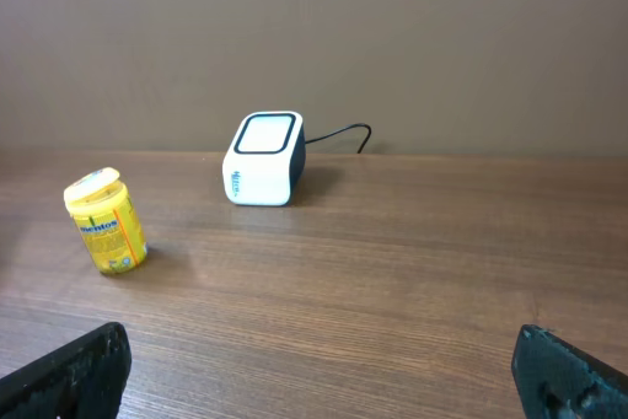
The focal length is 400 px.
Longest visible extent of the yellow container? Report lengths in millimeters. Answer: 102
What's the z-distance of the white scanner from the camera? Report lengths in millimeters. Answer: 506
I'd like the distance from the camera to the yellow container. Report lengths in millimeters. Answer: 382
